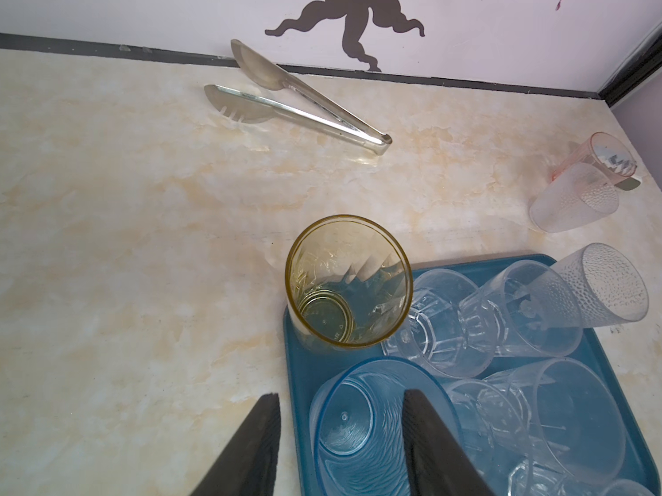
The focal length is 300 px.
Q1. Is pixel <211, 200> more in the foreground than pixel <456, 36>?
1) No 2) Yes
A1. 2

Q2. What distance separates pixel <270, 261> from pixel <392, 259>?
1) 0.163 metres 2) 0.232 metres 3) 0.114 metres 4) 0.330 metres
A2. 1

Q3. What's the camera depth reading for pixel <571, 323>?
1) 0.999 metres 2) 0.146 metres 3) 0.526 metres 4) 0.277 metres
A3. 4

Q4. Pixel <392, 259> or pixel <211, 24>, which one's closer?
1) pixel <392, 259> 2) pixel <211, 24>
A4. 1

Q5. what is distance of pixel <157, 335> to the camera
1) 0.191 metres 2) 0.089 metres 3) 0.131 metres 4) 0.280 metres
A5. 4

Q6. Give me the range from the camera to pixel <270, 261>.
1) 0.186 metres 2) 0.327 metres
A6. 2

